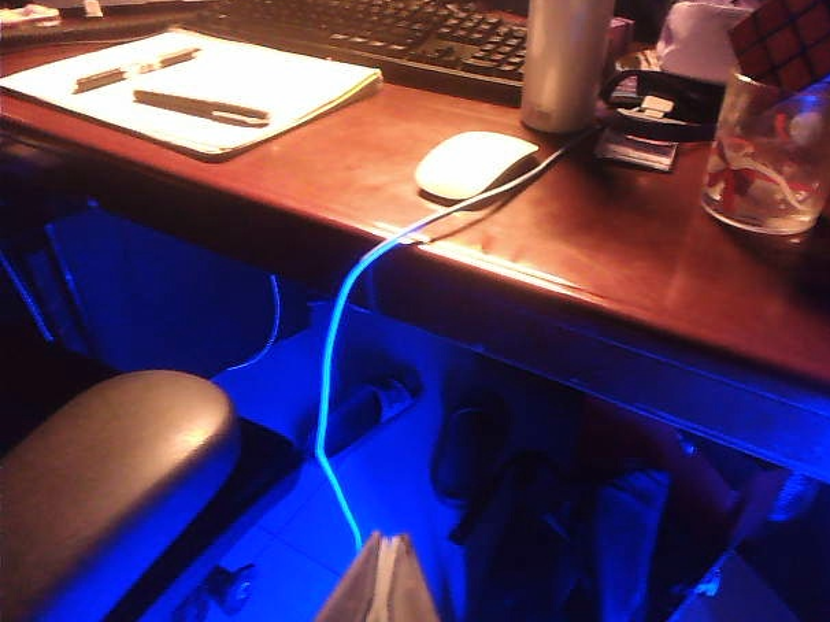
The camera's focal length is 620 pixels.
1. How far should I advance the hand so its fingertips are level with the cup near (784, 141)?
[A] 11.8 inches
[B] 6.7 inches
A
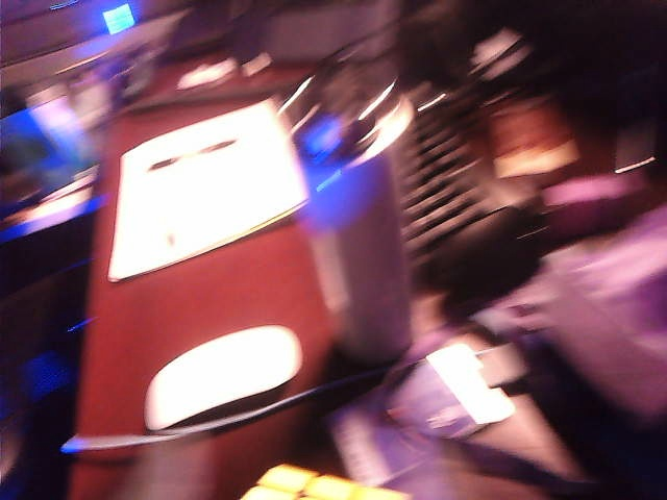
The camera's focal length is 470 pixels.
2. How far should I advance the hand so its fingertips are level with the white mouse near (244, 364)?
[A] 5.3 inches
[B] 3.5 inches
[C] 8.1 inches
C
